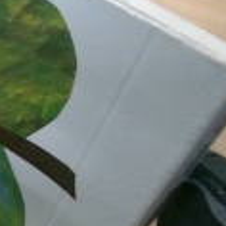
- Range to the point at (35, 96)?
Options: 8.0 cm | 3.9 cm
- 8.0 cm
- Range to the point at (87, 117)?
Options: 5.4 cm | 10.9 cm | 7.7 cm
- 7.7 cm
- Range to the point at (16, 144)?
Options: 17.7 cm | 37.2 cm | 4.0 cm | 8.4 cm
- 8.4 cm
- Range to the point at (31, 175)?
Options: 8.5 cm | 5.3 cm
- 8.5 cm
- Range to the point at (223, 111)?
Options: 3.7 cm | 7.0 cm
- 7.0 cm
